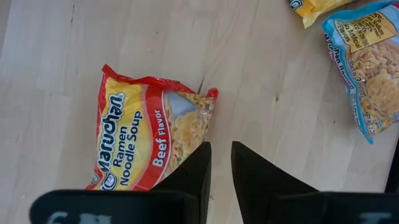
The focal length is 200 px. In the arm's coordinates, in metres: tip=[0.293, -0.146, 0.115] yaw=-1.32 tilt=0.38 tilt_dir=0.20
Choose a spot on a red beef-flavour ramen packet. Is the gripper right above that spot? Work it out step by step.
Red beef-flavour ramen packet: at (146, 134)
Where the gripper would land: (208, 134)
Gap right in the picture ≈ -0.059 m
Gap up in the picture ≈ 0.003 m
Picture right, in the arm's axes = (cos(yaw), sin(yaw)) = (cos(-1.32), sin(-1.32)) = (0.248, -0.969)
Picture up, in the arm's axes = (-sin(yaw), cos(yaw)) = (0.969, 0.248)
Move = gap right · picture right + gap up · picture up = -0.059 · (0.248, -0.969) + 0.003 · (0.969, 0.248) = (-0.012, 0.058) m
Goal = tip + move = (0.293, -0.146) + (-0.012, 0.058) = (0.281, -0.088) m
Length of the move = √((-0.012)² + 0.058²) = 0.059 m
Lined up (within 0.02 m)? 0.059 ≥ 0.02, so no
